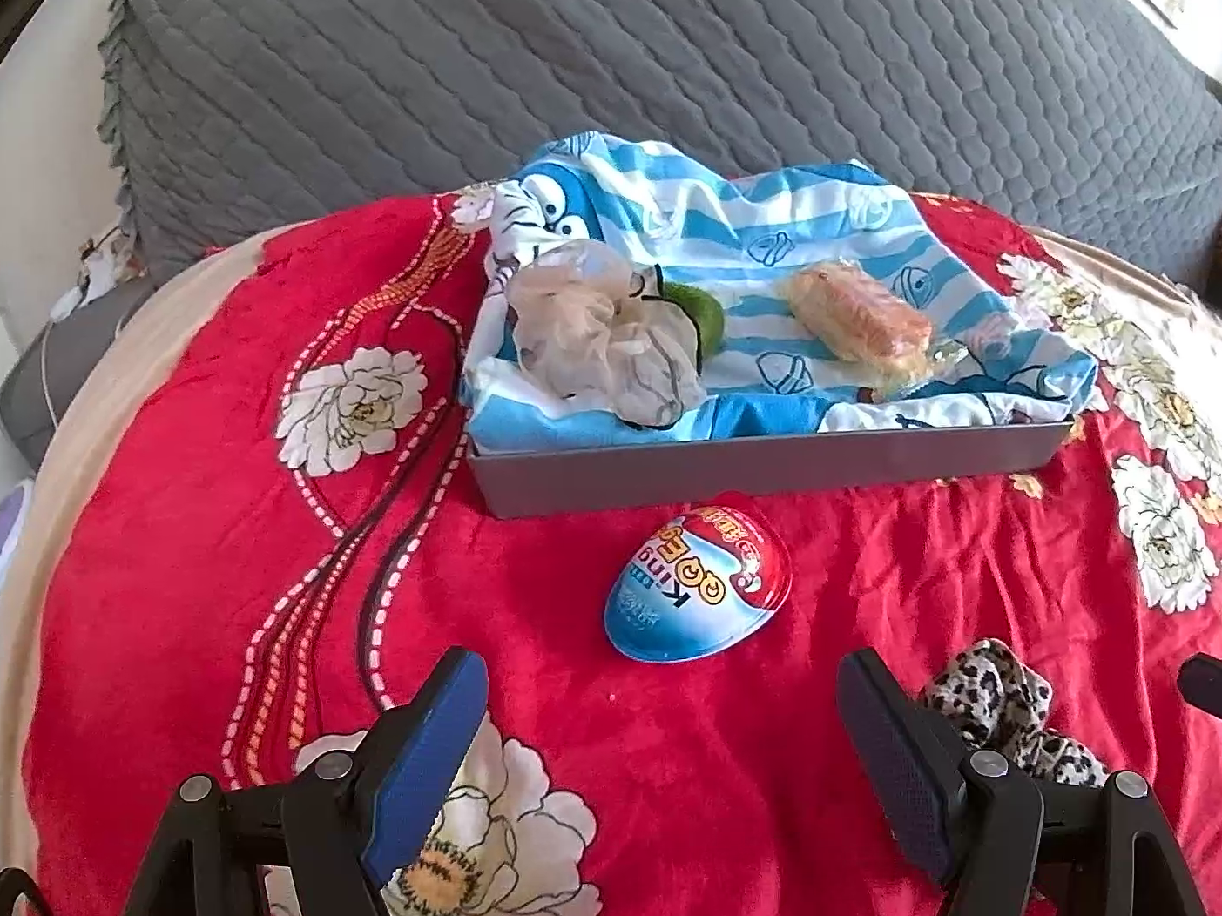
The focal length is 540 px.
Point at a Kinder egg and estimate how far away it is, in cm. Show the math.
Location: (711, 575)
Endpoints: (619, 651), (769, 529)
Size in the image = √((769 − 619)² + (651 − 529)²) = 193 px
Actual size ≈ 6.7 cm
Depth = focal length × actual size ÷ size in the image = 540 × 6.7 ÷ 193 = 18.7 cm
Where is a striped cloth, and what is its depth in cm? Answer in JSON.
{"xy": [725, 237], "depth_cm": 33.3}
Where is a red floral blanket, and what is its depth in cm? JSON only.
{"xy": [658, 854], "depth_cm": 14.7}
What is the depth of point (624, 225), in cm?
31.0
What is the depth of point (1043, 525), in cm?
22.5
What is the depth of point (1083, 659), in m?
0.18
